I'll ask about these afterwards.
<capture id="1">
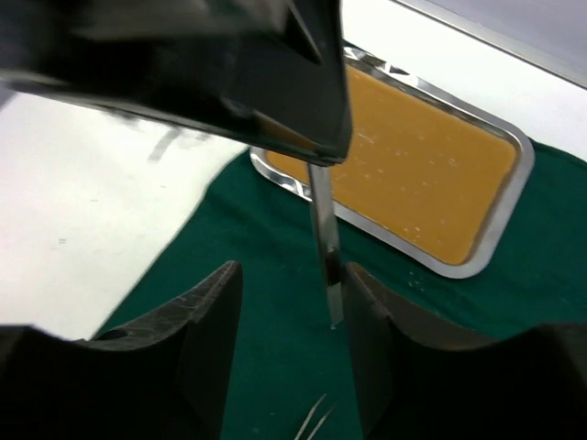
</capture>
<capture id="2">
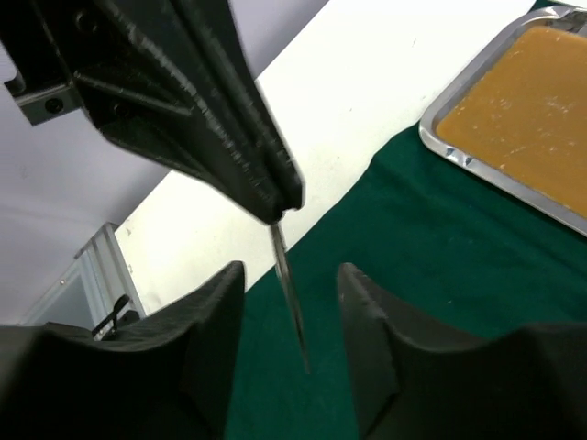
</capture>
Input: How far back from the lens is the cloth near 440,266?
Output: About 330 millimeters.
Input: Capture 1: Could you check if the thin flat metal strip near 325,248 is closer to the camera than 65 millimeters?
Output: No.
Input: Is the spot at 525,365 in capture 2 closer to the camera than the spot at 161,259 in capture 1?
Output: Yes.
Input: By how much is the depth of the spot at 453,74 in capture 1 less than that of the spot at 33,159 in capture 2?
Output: 94 millimeters.
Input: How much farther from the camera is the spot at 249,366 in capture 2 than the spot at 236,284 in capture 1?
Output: 246 millimeters.
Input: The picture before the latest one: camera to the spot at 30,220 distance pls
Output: About 375 millimeters.
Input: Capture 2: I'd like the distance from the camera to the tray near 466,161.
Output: About 348 millimeters.
